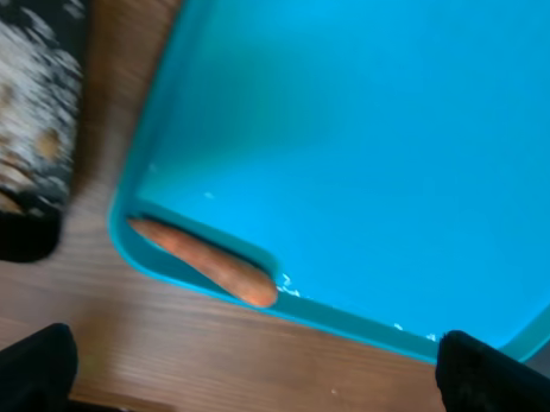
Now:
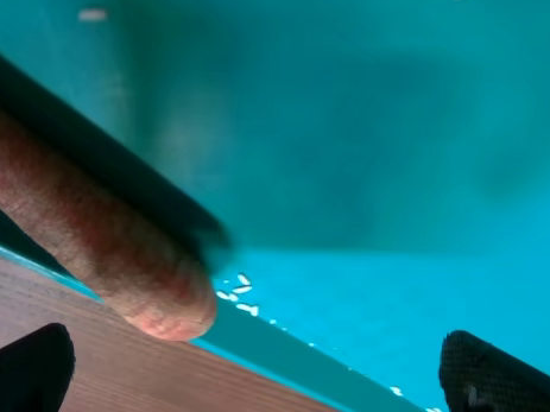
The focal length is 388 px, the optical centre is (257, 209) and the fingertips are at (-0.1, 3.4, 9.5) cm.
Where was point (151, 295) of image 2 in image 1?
[248, 283]
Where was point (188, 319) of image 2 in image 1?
[265, 292]
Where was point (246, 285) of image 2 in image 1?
[287, 279]
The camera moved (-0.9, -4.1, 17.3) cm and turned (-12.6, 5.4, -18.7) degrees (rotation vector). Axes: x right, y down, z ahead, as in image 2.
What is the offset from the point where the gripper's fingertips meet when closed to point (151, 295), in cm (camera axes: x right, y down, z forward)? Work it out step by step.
In image 1: (248, 283)
Lens distortion: small
Without the rotation = (248, 283) rotated by (12.6, -5.4, 18.7) degrees = (203, 186)
Shift in y = 186 − 295 = -109 px
Pixels from centre = 186 − 209 = -23 px
Depth = (focal length × move down − pixels from centre × move ahead) ÷ shift = (388 × (-4.1) − (-23) × 17.3) ÷ (-109) = (-1590.8 − (-397.9)) ÷ (-109) = -1192.9 ÷ (-109) = 10.9 cm
Right of the camera = (x − centre x) × depth ÷ focal length = (151 − 257) × 10.9 ÷ 388 = -3.0 cm
Down from the camera = (y − centre y) × depth ÷ focal length = (295 − 209) × 10.9 ÷ 388 = 2.4 cm
Offset = (right, down, depth) − fingertips = (-3.0, 2.4, 10.9) − (-0.1, 3.4, 9.5) = (-2.9, -1.0, 1.4) cm
Is that point where the fingertips would close? no
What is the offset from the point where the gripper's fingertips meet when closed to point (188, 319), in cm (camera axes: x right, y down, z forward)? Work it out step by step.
In image 1: (265, 292)
Lens distortion: small
Without the rotation = (265, 292) rotated by (12.6, -5.4, 18.7) degrees = (216, 199)
Shift in y = 199 − 319 = -120 px
Pixels from centre = 199 − 209 = -10 px
Depth = (focal length × move down − pixels from centre × move ahead) ÷ shift = (388 × (-4.1) − (-10) × 17.3) ÷ (-120) = (-1590.8 − (-173)) ÷ (-120) = -1417.8 ÷ (-120) = 11.8 cm
Right of the camera = (x − centre x) × depth ÷ focal length = (188 − 257) × 11.8 ÷ 388 = -2.1 cm
Down from the camera = (y − centre y) × depth ÷ focal length = (319 − 209) × 11.8 ÷ 388 = 3.3 cm
Offset = (right, down, depth) − fingertips = (-2.1, 3.3, 11.8) − (-0.1, 3.4, 9.5) = (-2.0, -0.1, 2.3) cm
Is that point where the fingertips would close? no
